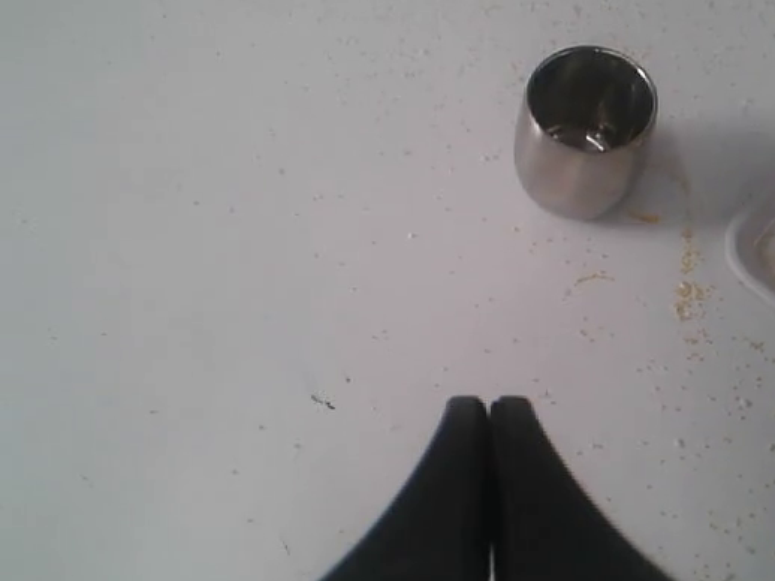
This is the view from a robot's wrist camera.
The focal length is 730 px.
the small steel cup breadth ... 2.4 inches
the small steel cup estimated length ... 3.6 inches
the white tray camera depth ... 16.6 inches
